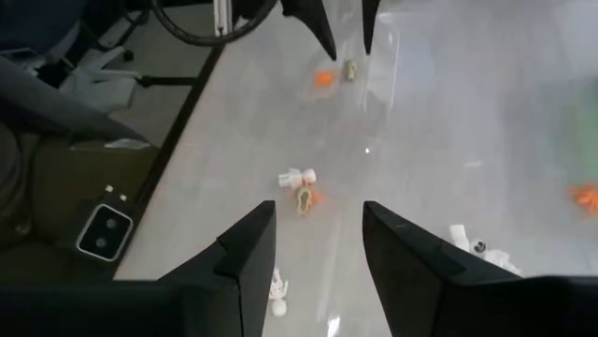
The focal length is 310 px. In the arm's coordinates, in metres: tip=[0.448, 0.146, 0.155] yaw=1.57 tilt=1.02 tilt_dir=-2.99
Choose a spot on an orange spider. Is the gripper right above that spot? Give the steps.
Orange spider: pixel (584, 193)
Where the gripper would land: (359, 308)
Offset right in the picture: about 0.180 m
Offset up in the picture: about 0.073 m
Picture right, in the arm's axes = (cos(yaw), sin(yaw)) = (cos(1.57), sin(1.57)) = (0.001, 1.000)
Picture up, in the arm's axes = (-sin(yaw), cos(yaw)) = (-1.000, 0.001)
Move = offset right * picture right + offset up * picture up = 0.180 * (0.001, 1.000) + 0.073 * (-1.000, 0.001) = (-0.073, 0.180) m
Target = tip + move = (0.448, 0.146) + (-0.073, 0.180) = (0.375, 0.326) m
Distance to move = sqrt((-0.073)^2 + 0.180^2) = 0.194 m
Lined up (within 0.02 m)? 0.194 >= 0.02, so no
